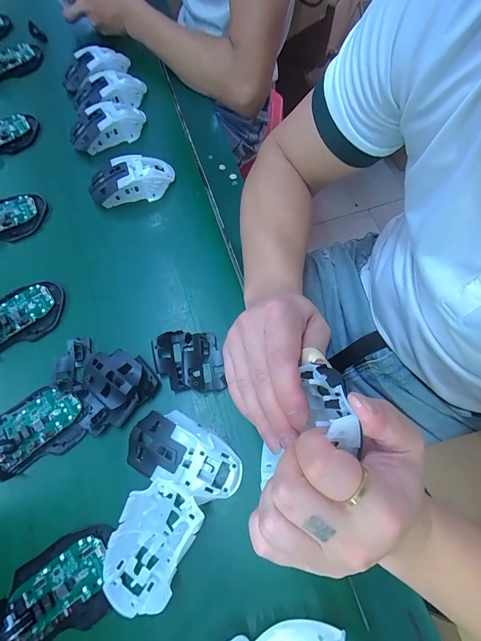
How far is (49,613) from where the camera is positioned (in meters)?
0.28

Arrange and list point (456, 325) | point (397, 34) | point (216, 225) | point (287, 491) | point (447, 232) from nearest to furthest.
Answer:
point (287, 491) < point (397, 34) < point (447, 232) < point (456, 325) < point (216, 225)

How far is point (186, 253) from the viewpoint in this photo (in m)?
0.42

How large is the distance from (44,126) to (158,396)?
475 mm

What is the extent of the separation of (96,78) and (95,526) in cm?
59.7

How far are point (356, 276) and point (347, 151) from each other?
0.18 m

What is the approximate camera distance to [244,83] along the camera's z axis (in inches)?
18.36

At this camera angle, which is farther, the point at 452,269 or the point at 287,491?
the point at 452,269

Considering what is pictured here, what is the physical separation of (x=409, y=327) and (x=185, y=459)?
28.1 cm

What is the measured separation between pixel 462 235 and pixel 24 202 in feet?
1.71

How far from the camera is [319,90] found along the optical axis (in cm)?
31.0

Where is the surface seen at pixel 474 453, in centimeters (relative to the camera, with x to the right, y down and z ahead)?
(27.5, 15.6, 37.3)

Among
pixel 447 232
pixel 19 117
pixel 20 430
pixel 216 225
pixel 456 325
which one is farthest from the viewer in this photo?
pixel 19 117

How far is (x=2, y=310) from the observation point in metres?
0.39

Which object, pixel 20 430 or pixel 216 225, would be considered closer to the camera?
pixel 20 430

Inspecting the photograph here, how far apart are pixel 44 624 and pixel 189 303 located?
1.069 ft

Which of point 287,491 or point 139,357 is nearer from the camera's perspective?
point 287,491

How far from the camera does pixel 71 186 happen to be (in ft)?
1.45

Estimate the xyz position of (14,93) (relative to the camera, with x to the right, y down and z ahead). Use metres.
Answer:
(-0.392, -0.393, 0.548)

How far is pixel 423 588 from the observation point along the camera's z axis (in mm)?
205

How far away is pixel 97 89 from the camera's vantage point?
0.47 meters

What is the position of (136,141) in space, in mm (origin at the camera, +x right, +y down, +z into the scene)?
(-159, -272, 482)

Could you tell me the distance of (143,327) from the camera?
14.82 inches
